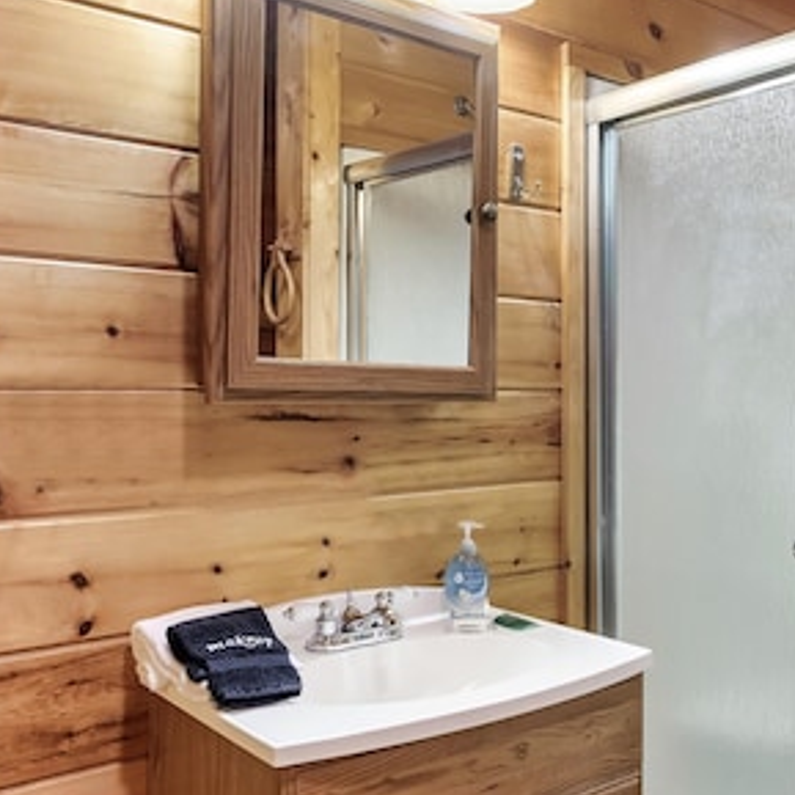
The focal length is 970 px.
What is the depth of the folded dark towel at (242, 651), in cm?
126.4
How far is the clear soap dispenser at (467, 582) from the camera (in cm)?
165.6
